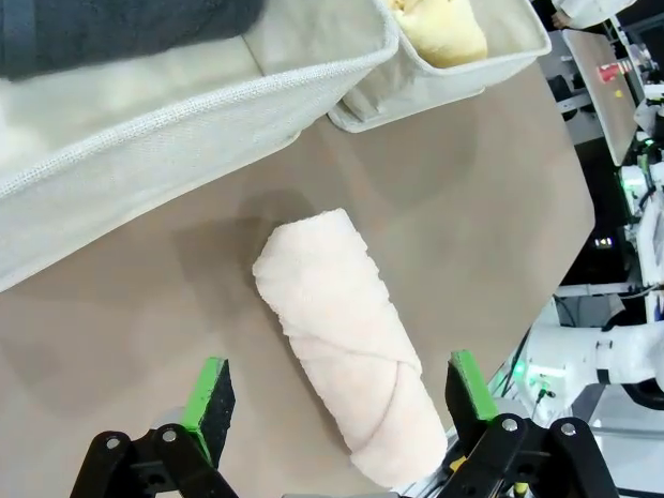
Depth-wise, of the spot at pixel (654,371) and the spot at pixel (434,191), the nearer is the spot at pixel (434,191).
Depth-wise, of the spot at pixel (254,200) and the spot at pixel (51,126), the nearer is the spot at pixel (51,126).
Depth-wise, of the spot at pixel (95,416) and the spot at pixel (433,465), the nearer is the spot at pixel (95,416).
